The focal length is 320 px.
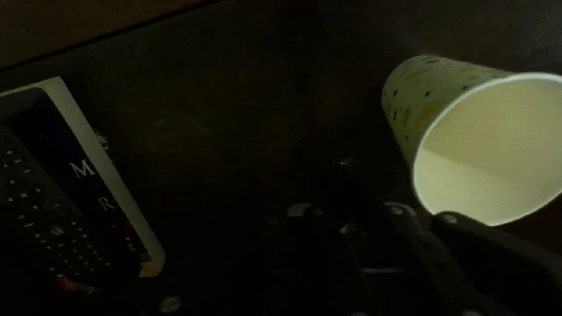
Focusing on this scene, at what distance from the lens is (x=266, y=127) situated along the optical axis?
27.4 centimetres

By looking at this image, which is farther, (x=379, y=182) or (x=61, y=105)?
(x=379, y=182)

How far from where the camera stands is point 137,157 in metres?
0.286

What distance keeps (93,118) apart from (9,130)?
61 millimetres

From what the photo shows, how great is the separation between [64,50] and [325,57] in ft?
0.649

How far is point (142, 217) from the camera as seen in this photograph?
309 millimetres

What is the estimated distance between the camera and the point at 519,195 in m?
0.198

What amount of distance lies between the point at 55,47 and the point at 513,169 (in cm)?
33.1

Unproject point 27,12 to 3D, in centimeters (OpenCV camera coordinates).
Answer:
(-18.3, -10.6, 23.1)

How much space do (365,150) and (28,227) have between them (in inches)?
11.02

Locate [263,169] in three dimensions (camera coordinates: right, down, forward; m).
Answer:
(-0.018, 0.008, 0.293)

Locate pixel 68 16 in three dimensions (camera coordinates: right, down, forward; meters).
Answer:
(-0.154, -0.104, 0.233)

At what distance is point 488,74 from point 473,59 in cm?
10.8

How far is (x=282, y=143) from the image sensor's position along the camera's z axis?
0.922 feet

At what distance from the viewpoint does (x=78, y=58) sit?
24.6 centimetres

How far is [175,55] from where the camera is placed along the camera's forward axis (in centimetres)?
24.5

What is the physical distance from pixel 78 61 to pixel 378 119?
0.794 ft

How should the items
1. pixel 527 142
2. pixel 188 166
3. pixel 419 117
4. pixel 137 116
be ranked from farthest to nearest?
pixel 188 166 > pixel 137 116 > pixel 527 142 > pixel 419 117

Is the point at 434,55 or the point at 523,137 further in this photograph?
the point at 434,55

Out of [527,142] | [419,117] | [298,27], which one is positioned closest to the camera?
[419,117]

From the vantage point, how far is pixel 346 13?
23.2 cm

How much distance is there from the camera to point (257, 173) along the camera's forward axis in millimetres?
295

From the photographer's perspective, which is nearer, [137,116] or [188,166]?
[137,116]
